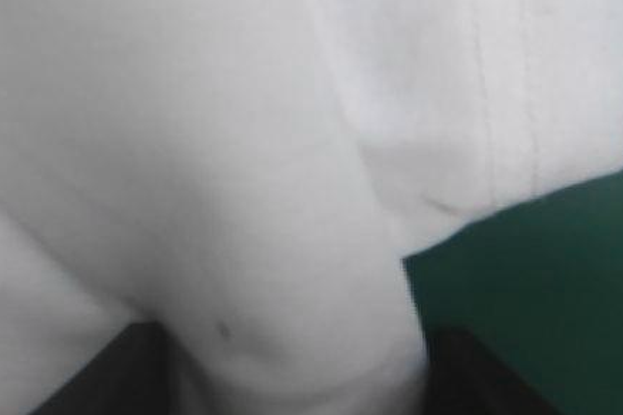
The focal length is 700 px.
Please say if the sleeve hem at <546, 97> is on the left or right of the tool.
Answer:
right
Robot, how far up or down in your own frame do you need to shift to line up with the sleeve hem at <546, 97>? Roughly is fine.
Answer:
50 mm up
